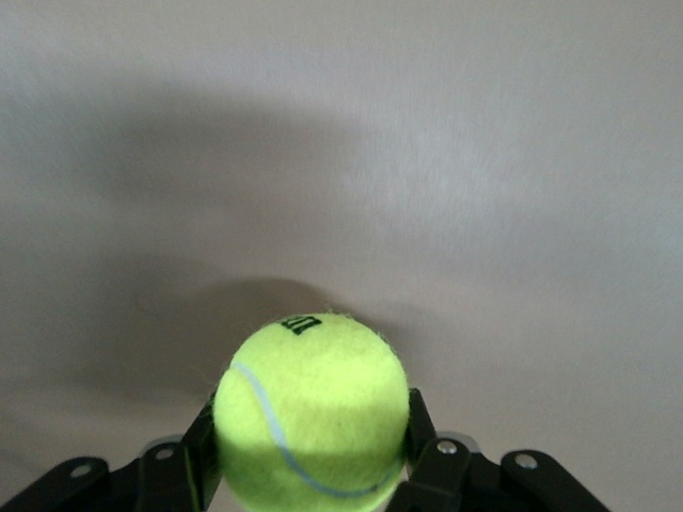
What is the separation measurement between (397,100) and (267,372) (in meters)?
0.111

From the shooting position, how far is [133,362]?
6.87 inches

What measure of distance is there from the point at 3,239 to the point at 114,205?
0.045 meters

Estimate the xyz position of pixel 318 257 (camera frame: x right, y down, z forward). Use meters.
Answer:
(-0.010, 0.000, 0.171)

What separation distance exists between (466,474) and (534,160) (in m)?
0.126

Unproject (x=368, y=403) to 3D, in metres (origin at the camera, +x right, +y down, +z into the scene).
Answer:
(0.008, 0.045, 0.128)

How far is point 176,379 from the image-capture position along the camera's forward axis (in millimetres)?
178

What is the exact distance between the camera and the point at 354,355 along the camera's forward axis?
0.134 meters

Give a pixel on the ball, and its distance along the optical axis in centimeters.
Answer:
(310,411), 12.3 centimeters

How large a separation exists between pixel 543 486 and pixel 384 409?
1.91 inches

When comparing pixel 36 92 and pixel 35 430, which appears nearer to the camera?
pixel 36 92

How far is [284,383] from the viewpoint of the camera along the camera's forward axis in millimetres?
126

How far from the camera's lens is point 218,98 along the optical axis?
0.153 metres

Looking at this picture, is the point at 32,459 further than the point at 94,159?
Yes

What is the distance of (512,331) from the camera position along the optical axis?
0.188 m

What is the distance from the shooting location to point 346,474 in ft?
0.399

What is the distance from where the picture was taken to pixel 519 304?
0.185 meters

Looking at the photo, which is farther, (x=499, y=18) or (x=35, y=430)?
(x=35, y=430)
